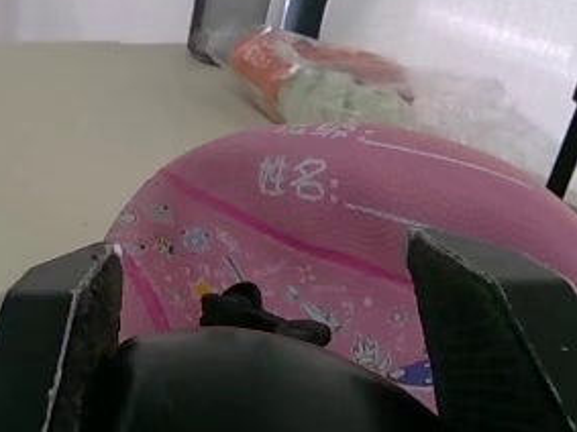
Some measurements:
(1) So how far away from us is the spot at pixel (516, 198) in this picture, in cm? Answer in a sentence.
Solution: In this image, the depth of the spot at pixel (516, 198) is roughly 25.9 cm.
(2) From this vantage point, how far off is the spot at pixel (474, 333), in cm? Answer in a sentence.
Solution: The spot at pixel (474, 333) is at a depth of 8.0 cm.
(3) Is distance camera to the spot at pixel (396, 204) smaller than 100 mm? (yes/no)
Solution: No
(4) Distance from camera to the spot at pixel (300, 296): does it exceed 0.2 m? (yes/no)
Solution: Yes
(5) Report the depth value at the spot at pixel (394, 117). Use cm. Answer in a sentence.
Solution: The spot at pixel (394, 117) has a depth from the camera of 71.8 cm.
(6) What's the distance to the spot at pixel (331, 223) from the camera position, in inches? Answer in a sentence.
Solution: The spot at pixel (331, 223) appears at a camera distance of 11.2 in.
